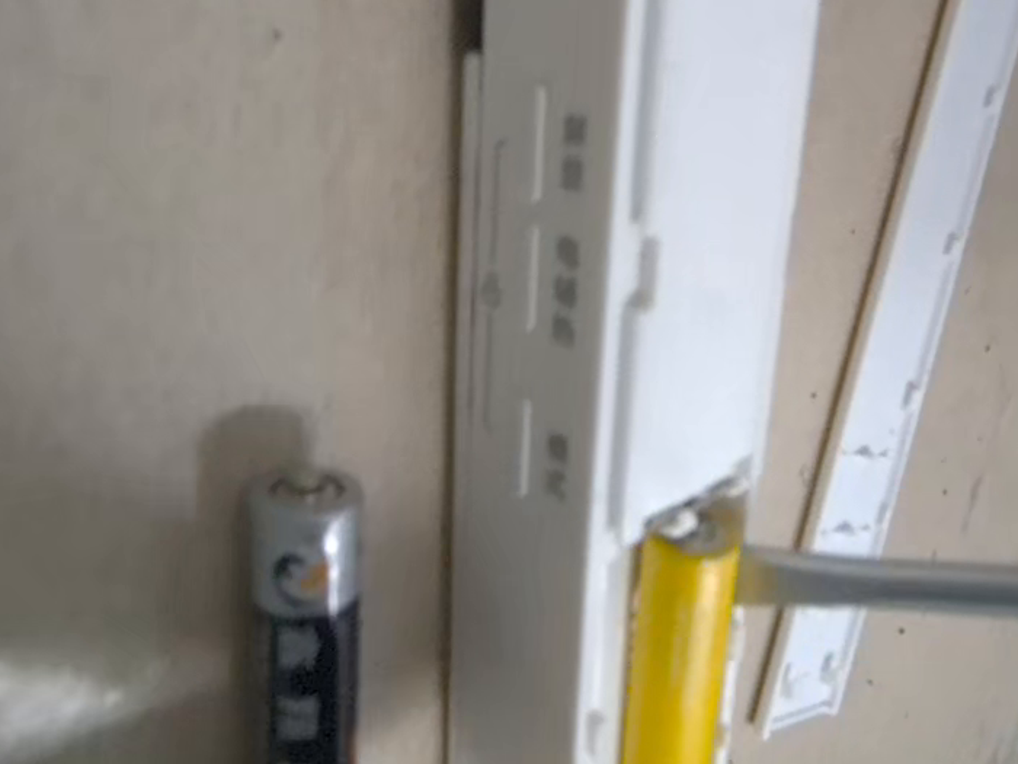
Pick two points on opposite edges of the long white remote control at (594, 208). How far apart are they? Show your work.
True size ≈ 3.2 cm
Edges: (463, 202), (791, 219)
Size in the image = √((791 − 463)² + (219 − 202)²) = 328 px
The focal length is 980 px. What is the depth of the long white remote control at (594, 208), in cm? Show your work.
Depth = focal length × true size / size in the image = 980 × 3.2 / 328 = 9.6 cm
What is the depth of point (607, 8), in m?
0.078
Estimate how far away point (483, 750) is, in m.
0.108
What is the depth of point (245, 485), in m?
0.088
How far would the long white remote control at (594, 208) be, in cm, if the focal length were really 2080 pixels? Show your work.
Depth = focal length × true size / size in the image = 2080 × 3.2 / 328 = 20.3 cm
